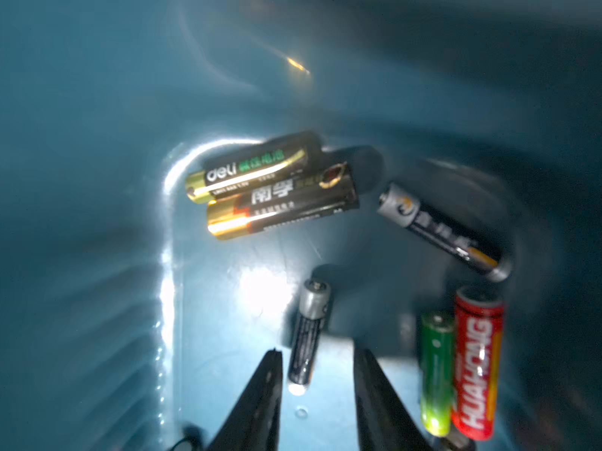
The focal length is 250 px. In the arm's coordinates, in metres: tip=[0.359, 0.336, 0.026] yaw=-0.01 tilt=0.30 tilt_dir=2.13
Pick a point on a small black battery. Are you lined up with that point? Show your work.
Small black battery: at (309, 332)
Where the gripper would land: (320, 358)
Error right in the picture ≈ -0.003 m
Error up in the picture ≈ 0.011 m
Picture right, in the arm's axes = (cos(yaw), sin(yaw)) = (cos(-0.01), sin(-0.01)) = (1.000, -0.010)
Picture up, in the arm's axes = (-sin(yaw), cos(yaw)) = (0.010, 1.000)
Move = error right × picture right + error up × picture up = -0.003 × (1.000, -0.010) + 0.011 × (0.010, 1.000) = (-0.003, 0.011) m
New position = tip + move = (0.359, 0.336) + (-0.003, 0.011) = (0.356, 0.347) m
Length of the move = √((-0.003)² + 0.011²) = 0.011 m
Lined up (within 0.02 m)? 0.011 < 0.02, so yes
